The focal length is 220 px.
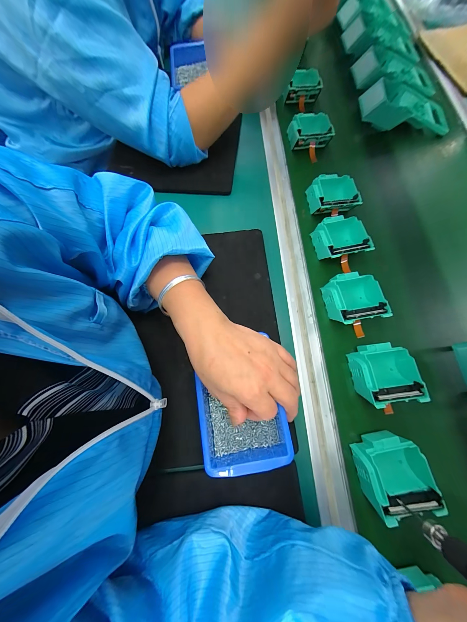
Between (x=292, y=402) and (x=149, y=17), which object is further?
(x=149, y=17)

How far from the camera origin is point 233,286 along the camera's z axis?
13.98 inches

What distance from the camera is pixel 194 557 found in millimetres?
207

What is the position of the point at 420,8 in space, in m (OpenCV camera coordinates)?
(0.525, -0.851, 0.620)

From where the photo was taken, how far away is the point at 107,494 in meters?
0.164

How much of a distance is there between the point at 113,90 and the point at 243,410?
0.490 m

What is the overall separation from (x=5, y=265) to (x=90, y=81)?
1.148 ft

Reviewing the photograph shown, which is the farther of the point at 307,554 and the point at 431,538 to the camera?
the point at 431,538

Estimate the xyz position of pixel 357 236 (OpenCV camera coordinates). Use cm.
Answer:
(21.3, -12.7, 37.8)

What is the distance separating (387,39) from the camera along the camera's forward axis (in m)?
0.556

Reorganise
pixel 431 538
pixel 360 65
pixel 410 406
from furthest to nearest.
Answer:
pixel 360 65 > pixel 410 406 > pixel 431 538

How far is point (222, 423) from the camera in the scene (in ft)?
0.921

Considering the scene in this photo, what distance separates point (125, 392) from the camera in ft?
0.790

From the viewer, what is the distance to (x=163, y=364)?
33.0 cm

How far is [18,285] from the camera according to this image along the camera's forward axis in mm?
165

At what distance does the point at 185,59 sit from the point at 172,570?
90.2 cm

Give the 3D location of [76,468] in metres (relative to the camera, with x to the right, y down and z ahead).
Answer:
(-0.109, 0.109, 0.153)

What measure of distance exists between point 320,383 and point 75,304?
12.54 inches

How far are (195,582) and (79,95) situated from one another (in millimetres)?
637

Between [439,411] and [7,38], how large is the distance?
0.819 meters

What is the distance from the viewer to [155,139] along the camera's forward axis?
1.215 feet

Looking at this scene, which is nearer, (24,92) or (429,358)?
(429,358)

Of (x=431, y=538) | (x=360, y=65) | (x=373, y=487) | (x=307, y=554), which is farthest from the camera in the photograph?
(x=360, y=65)
